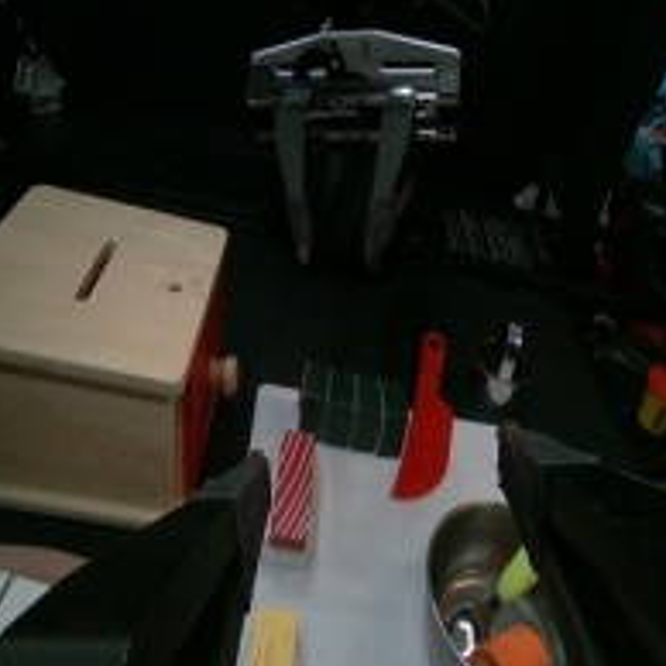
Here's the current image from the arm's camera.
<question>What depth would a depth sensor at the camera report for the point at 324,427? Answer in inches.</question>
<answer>18.3</answer>
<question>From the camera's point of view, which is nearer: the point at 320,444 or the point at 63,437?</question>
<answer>point at 63,437</answer>
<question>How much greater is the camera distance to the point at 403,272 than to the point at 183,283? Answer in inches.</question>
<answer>12.1</answer>
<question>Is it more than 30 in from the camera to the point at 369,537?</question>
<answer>No.</answer>
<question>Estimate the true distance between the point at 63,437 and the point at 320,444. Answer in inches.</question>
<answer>7.9</answer>
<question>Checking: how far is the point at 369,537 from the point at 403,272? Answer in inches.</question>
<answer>13.8</answer>
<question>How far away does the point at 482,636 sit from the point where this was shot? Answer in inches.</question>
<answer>14.4</answer>
